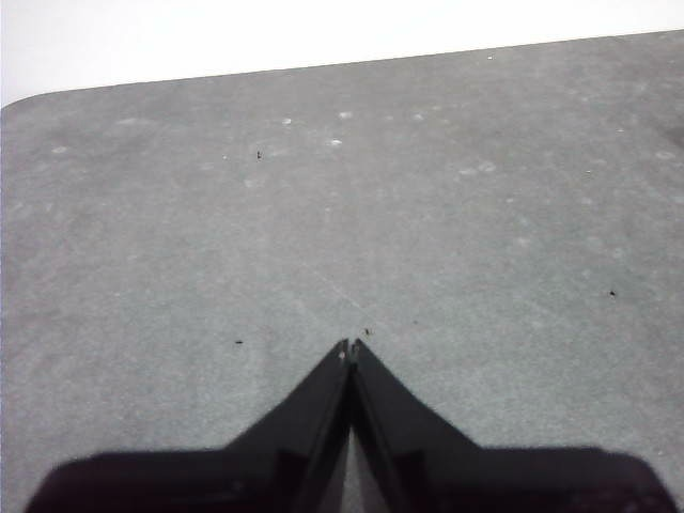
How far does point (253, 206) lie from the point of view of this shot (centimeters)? Estimated at 39.2 cm.
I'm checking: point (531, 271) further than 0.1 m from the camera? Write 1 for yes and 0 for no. 1
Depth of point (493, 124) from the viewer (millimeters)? 493 mm.
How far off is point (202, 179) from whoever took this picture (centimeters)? Depth: 43.7 cm.
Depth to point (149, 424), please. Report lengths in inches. About 9.2 in.
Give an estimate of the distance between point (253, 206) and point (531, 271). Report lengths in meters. They're about 0.216 m apart.
